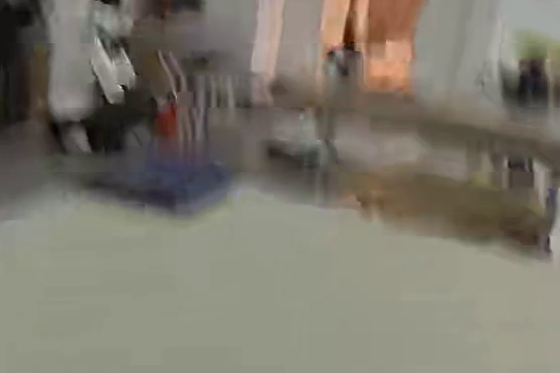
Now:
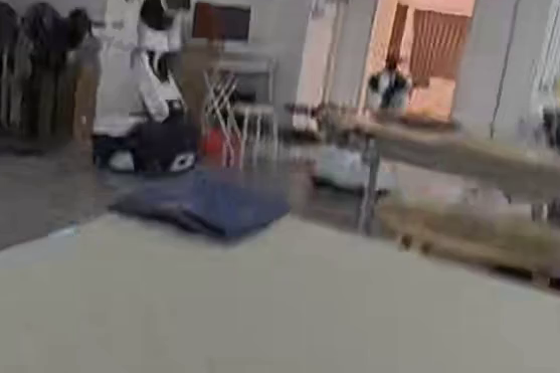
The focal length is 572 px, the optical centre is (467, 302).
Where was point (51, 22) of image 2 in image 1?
[1, 6]
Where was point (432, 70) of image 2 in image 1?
[388, 37]
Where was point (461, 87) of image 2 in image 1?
[418, 53]
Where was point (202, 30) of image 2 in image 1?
[154, 8]
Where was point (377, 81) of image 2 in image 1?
[333, 54]
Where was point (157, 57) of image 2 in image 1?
[109, 36]
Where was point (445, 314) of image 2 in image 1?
[407, 277]
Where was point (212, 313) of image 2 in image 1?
[171, 287]
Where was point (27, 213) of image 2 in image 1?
out of view
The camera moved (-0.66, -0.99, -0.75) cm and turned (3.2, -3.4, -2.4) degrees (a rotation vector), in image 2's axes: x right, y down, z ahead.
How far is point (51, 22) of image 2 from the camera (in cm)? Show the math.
Same point in image 1: (1, 6)
Lens distortion: too large to triangulate
Depth ~ 326.5 cm
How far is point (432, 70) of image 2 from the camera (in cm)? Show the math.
Same point in image 1: (388, 37)
Lens distortion: too large to triangulate
Depth ~ 618.3 cm
